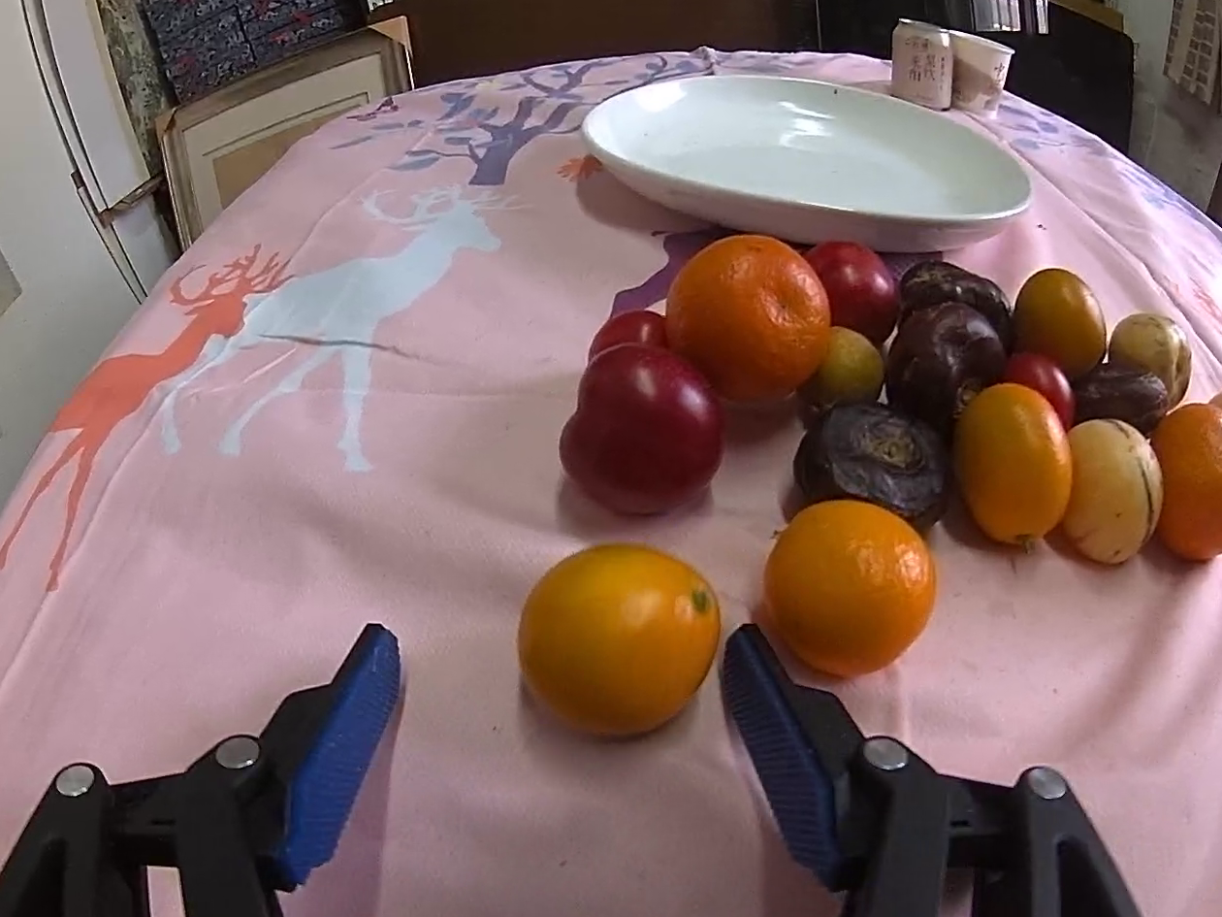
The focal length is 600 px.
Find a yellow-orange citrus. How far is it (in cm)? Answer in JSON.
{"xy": [618, 638], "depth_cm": 10.0}
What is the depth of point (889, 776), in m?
0.063
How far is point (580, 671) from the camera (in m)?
0.101
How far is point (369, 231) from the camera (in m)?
0.293
